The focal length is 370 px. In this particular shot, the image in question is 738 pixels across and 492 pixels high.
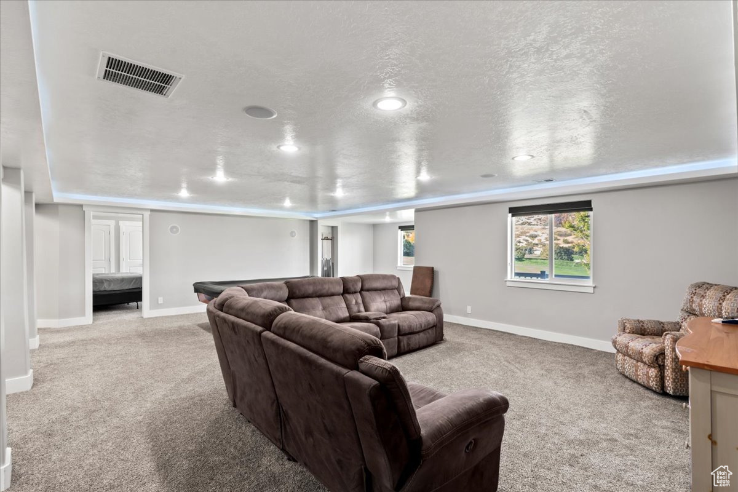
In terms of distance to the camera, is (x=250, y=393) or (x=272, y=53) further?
(x=250, y=393)

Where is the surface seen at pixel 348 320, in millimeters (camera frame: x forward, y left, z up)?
(5031, 284, -1029)

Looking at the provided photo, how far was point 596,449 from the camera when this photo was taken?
244cm

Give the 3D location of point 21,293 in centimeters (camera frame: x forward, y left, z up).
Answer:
(349, 332, -45)

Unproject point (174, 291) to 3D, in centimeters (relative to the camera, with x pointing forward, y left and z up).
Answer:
(770, 409, -97)

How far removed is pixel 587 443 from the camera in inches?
99.1

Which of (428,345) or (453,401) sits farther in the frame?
(428,345)

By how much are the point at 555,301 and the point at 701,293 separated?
1865 millimetres

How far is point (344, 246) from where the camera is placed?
1082 centimetres

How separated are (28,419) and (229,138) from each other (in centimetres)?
276

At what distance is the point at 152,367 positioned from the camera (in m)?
4.15

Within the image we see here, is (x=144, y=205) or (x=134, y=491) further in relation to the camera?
(x=144, y=205)

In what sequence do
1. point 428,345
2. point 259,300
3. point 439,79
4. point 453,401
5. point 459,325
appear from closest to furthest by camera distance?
1. point 453,401
2. point 439,79
3. point 259,300
4. point 428,345
5. point 459,325

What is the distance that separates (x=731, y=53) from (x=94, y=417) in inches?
186

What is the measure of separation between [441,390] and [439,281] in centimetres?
360

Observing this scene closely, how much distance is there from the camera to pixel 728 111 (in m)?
2.51

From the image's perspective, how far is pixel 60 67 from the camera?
6.26 feet

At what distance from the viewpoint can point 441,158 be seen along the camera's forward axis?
387cm

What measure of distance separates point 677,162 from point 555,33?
339cm

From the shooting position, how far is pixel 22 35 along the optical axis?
4.59 feet

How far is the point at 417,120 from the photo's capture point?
2766 mm

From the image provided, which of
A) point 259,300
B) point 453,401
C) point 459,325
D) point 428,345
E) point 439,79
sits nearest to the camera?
point 453,401

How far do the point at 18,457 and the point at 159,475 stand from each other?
1.06 metres
